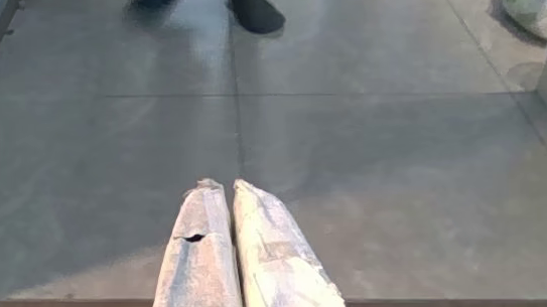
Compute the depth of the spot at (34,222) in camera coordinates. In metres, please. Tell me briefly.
1.10 meters from the camera.
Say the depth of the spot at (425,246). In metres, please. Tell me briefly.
Estimated at 1.14 meters.
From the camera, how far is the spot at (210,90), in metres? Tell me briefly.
Around 1.51 meters.
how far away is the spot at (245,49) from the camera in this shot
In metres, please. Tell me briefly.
About 1.68 meters.
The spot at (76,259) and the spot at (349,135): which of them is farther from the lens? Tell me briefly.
Farther: the spot at (349,135)
